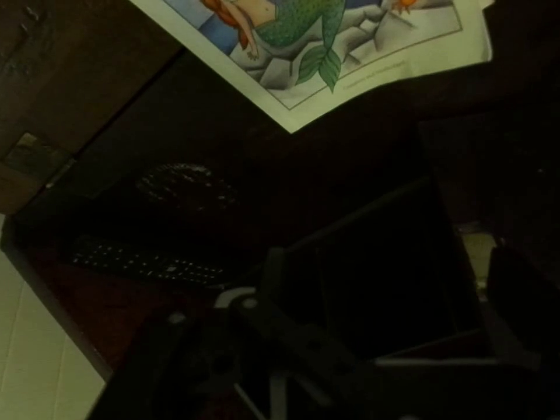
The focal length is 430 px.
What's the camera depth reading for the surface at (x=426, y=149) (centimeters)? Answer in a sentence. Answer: The surface at (x=426, y=149) sits about 27.8 cm away.
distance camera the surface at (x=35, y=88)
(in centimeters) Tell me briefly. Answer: 25.0 cm.
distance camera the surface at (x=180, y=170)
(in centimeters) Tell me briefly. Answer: Roughly 32.1 cm.
